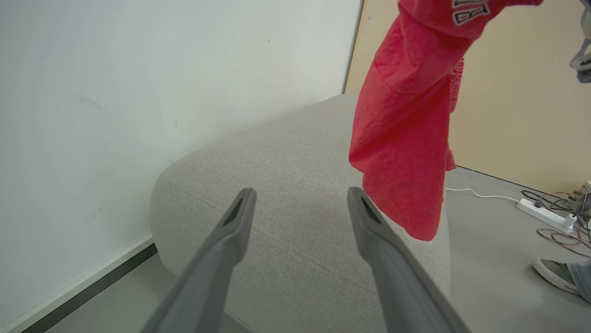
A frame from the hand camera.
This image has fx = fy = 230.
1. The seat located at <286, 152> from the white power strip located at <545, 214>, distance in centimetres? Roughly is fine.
131 cm
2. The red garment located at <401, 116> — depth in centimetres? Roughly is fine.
20 cm
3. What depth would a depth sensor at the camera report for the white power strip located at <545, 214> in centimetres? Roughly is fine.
99 cm
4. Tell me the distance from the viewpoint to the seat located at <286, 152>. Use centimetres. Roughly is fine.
48 cm
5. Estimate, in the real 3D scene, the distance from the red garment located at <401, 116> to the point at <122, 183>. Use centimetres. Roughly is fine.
58 cm
